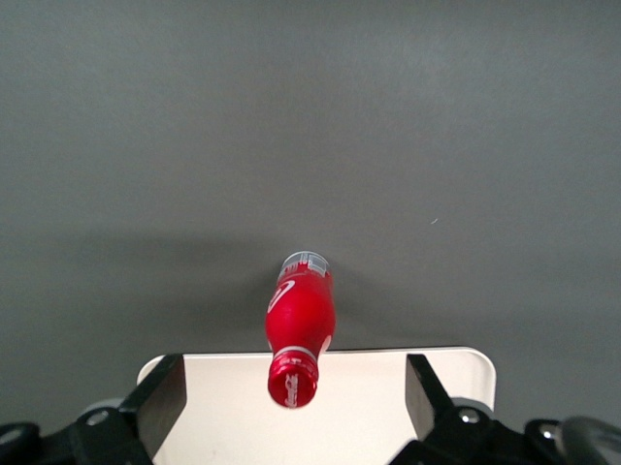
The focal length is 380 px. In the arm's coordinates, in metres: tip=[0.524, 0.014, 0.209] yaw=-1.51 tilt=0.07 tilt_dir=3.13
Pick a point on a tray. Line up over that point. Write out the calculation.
Tray: at (388, 407)
Going straight down, the gripper lands at: (306, 244)
Gap right in the image ≈ 0.084 m
Gap up in the image ≈ -0.181 m
Image right, in the arm's axes = (cos(yaw), sin(yaw)) = (cos(-1.51), sin(-1.51)) = (0.061, -0.998)
Image up, in the arm's axes = (-sin(yaw), cos(yaw)) = (0.998, 0.061)
Move = gap right * image right + gap up * image up = 0.084 * (0.061, -0.998) + (-0.181) * (0.998, 0.061) = (-0.176, -0.095) m
Goal = tip + move = (0.524, 0.014) + (-0.176, -0.095) = (0.348, -0.081) m
Length of the move = sqrt((-0.176)^2 + (-0.095)^2) = 0.200 m
Already lined up (within 0.02 m)? 0.200 >= 0.02, so no
